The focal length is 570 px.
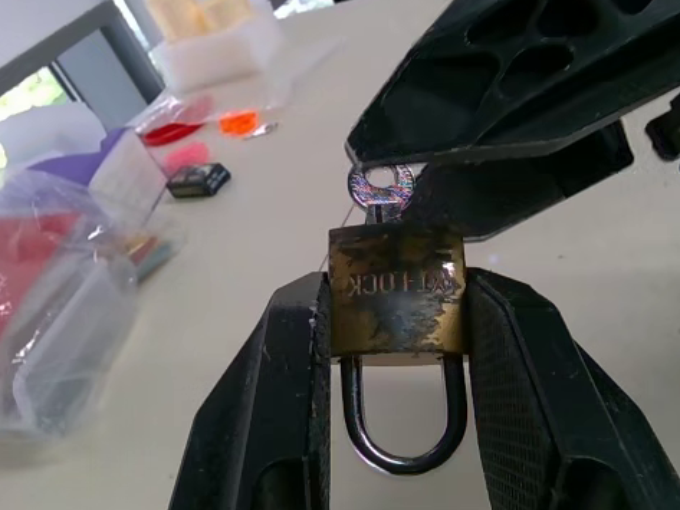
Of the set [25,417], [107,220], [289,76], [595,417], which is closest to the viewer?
[595,417]

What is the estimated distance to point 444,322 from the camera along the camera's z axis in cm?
9.2

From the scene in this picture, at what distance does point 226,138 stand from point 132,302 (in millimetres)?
218

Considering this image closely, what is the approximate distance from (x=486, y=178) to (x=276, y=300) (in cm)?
5.4

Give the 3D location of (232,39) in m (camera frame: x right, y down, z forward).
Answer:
(-0.108, -0.218, 0.565)

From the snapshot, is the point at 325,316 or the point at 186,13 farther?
the point at 186,13

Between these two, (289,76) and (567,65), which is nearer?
(567,65)

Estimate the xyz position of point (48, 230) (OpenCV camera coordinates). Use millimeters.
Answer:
(-155, -13, 299)

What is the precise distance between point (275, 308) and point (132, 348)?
239mm

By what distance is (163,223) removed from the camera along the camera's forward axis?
1.247 ft

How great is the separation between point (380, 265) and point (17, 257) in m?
0.256

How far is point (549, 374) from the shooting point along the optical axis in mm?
66

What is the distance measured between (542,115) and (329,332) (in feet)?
0.149

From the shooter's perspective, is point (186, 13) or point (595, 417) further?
point (186, 13)

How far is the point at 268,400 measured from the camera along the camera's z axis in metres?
0.064

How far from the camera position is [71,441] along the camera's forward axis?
0.260 metres

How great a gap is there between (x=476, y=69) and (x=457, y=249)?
3.0 cm

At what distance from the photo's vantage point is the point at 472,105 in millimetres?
81

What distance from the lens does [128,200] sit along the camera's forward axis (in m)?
0.361

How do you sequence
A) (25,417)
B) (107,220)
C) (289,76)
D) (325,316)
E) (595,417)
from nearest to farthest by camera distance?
1. (595,417)
2. (325,316)
3. (25,417)
4. (107,220)
5. (289,76)

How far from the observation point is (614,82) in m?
0.071

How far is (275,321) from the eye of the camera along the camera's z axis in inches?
3.01

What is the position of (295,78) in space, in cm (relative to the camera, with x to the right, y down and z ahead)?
(-4.3, -17.1, 54.1)
